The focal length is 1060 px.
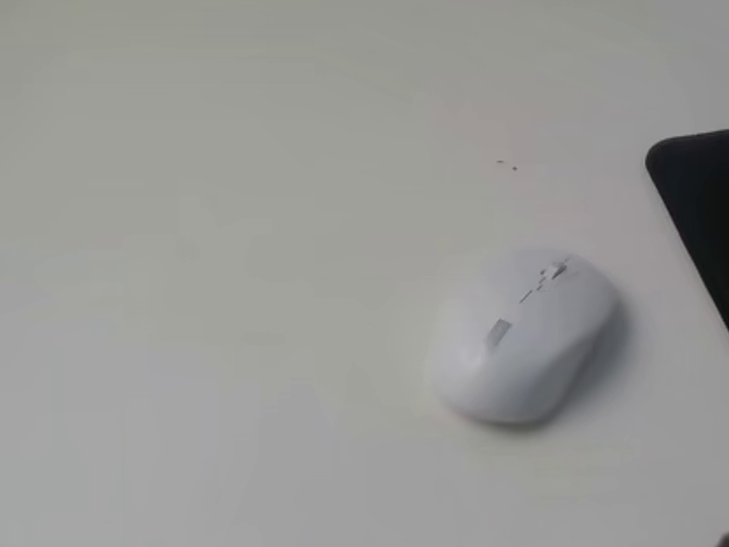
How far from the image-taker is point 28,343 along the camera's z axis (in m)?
0.480

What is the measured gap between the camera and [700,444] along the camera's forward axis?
447mm

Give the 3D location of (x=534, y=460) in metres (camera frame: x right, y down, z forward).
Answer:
(0.070, 0.077, 0.441)

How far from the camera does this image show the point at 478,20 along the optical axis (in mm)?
646

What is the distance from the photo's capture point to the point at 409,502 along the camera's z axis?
0.427 m

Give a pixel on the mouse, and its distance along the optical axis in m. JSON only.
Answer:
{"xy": [523, 334], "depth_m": 0.464}

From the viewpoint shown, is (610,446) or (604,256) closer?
(610,446)

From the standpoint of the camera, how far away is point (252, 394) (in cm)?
46.2

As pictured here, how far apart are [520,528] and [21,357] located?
0.232m

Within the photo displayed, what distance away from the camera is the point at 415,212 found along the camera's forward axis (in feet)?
1.765

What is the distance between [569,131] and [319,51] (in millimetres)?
154

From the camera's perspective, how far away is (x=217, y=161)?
22.19 inches

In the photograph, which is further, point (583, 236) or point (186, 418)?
point (583, 236)

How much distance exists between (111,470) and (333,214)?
0.176 meters

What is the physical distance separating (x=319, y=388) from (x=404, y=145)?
0.165 meters

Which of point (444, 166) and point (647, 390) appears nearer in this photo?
point (647, 390)

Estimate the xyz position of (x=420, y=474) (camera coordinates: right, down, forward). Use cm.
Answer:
(2.3, 8.3, 43.6)

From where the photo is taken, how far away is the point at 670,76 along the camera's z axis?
61.0 cm
